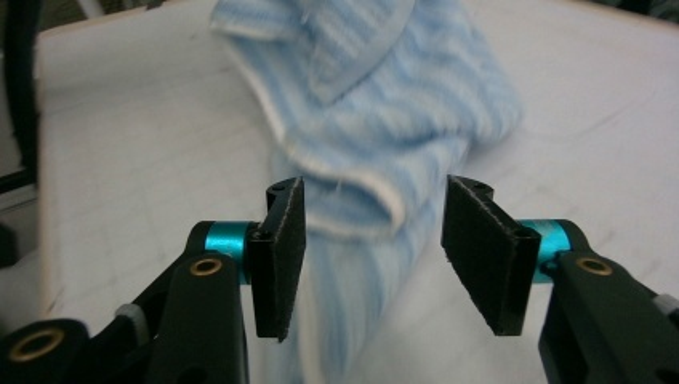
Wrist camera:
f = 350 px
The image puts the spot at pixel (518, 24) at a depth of 13.6 inches.
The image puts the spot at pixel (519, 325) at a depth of 3.0 inches.
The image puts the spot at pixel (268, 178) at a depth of 8.1 inches.
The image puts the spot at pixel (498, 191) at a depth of 7.5 inches.
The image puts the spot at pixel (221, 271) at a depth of 2.5 inches.
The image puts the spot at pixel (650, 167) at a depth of 7.8 inches.
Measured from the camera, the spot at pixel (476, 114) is 8.4 inches away.
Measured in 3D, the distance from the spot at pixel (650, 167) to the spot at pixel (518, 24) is 8.3 inches.
